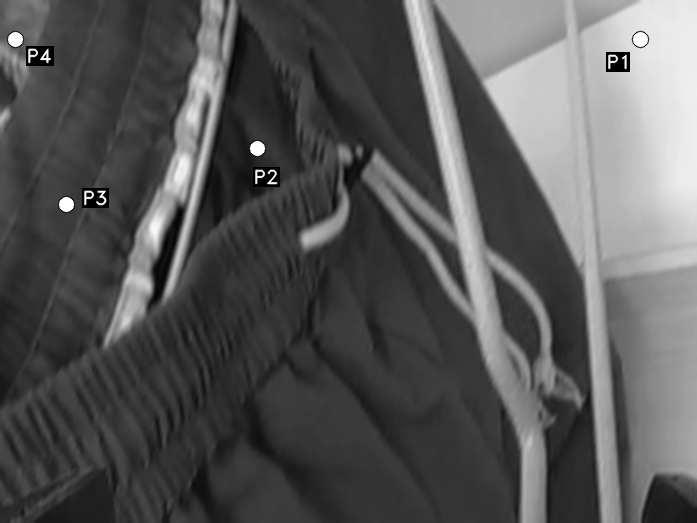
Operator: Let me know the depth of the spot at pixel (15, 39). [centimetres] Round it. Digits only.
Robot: 40
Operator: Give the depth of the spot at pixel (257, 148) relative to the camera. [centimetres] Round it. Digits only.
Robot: 33
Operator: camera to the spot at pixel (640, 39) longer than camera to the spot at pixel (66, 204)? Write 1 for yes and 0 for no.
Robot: 1
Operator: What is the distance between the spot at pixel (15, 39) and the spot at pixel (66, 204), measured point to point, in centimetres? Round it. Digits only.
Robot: 14
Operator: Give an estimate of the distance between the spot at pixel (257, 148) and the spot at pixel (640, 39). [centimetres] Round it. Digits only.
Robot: 49
